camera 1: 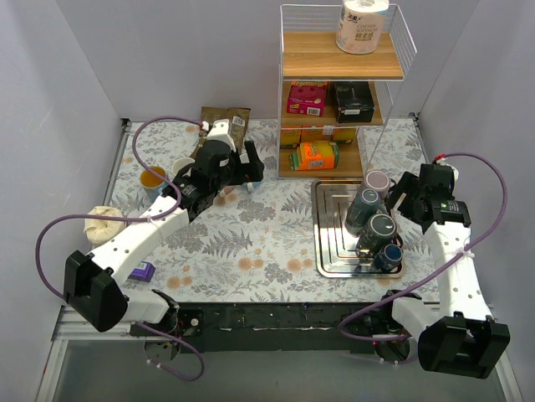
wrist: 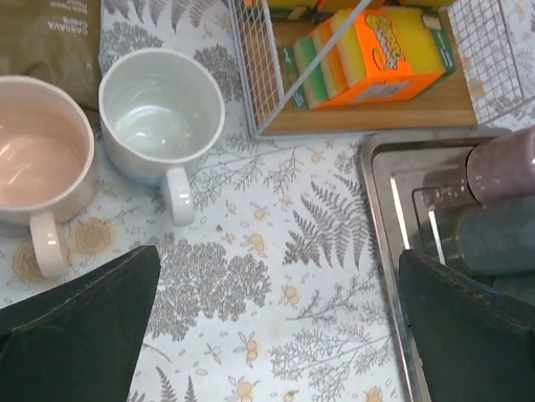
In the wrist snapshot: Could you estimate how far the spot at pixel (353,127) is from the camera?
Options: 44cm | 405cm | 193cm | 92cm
44cm
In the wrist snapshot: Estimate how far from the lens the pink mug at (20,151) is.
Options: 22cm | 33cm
33cm
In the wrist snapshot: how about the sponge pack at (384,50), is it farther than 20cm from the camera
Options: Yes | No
Yes
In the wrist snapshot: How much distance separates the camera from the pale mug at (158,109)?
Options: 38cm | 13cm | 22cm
38cm
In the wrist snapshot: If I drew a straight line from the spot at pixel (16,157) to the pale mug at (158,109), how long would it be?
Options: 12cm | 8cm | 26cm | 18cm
12cm
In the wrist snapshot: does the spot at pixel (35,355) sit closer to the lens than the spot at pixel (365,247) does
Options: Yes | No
Yes
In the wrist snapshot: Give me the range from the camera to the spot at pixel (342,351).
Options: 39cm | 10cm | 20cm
39cm
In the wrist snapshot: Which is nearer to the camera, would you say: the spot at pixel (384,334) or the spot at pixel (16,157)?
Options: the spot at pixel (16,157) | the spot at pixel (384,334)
the spot at pixel (16,157)
